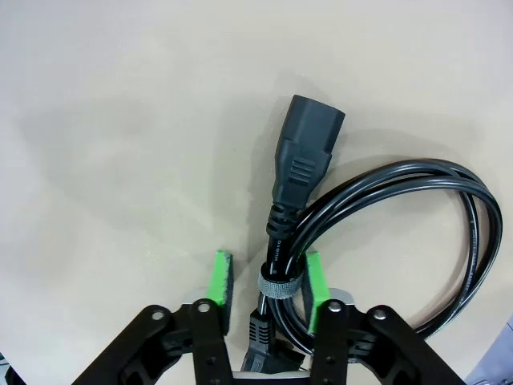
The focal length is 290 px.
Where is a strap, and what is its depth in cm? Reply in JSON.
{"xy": [278, 285], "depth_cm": 13.6}
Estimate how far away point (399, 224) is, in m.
0.144
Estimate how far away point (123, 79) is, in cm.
11.7
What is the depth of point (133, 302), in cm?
17.3
